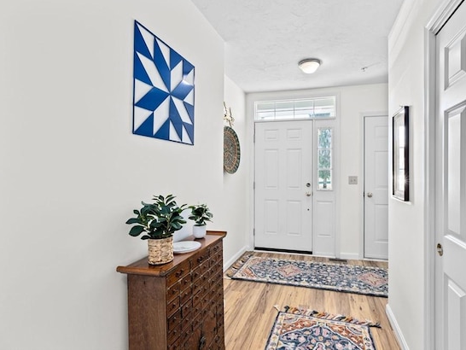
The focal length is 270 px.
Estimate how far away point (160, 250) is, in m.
1.277
